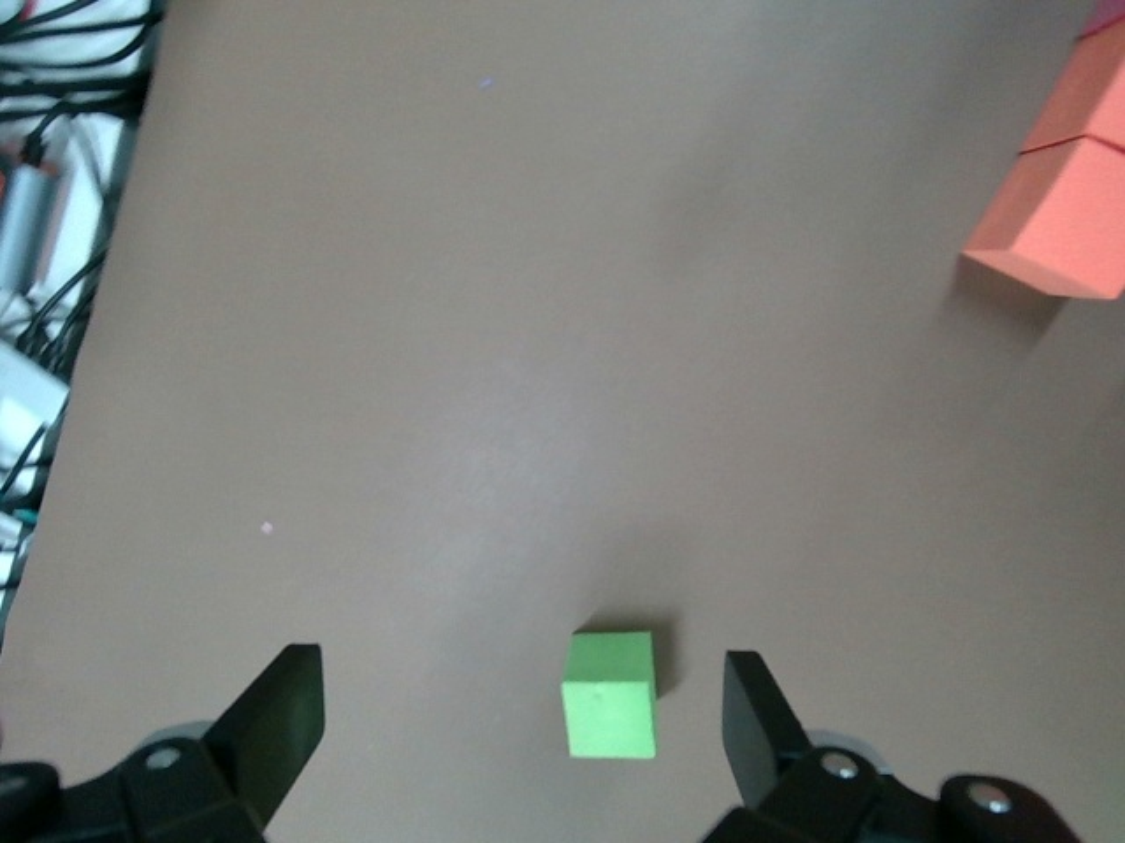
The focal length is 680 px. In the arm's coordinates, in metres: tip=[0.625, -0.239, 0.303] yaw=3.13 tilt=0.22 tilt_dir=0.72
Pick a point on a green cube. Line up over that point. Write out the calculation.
Green cube: at (609, 698)
Going straight down, the gripper lands at: (628, 414)
Error right in the picture ≈ -0.008 m
Error up in the picture ≈ -0.183 m
Picture right, in the arm's axes = (cos(yaw), sin(yaw)) = (cos(3.13), sin(3.13)) = (-1.000, 0.012)
Picture up, in the arm's axes = (-sin(yaw), cos(yaw)) = (-0.012, -1.000)
Move = error right * picture right + error up * picture up = -0.008 * (-1.000, 0.012) + (-0.183) * (-0.012, -1.000) = (0.010, 0.183) m
New position = tip + move = (0.625, -0.239) + (0.010, 0.183) = (0.635, -0.056) m
Distance to move = sqrt(0.010^2 + 0.183^2) = 0.183 m
Already lined up (within 0.02 m)? 0.183 >= 0.02, so no
